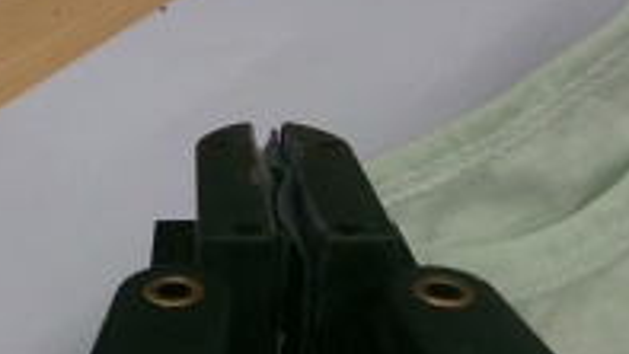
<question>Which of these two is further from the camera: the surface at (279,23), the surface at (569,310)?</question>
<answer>the surface at (279,23)</answer>
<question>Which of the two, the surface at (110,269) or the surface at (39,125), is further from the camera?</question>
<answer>the surface at (39,125)</answer>
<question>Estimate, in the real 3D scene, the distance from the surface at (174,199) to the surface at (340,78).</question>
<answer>around 68 mm</answer>
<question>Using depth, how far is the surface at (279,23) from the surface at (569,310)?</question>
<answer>around 134 mm</answer>
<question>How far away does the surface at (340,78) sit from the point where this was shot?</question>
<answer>around 227 mm</answer>
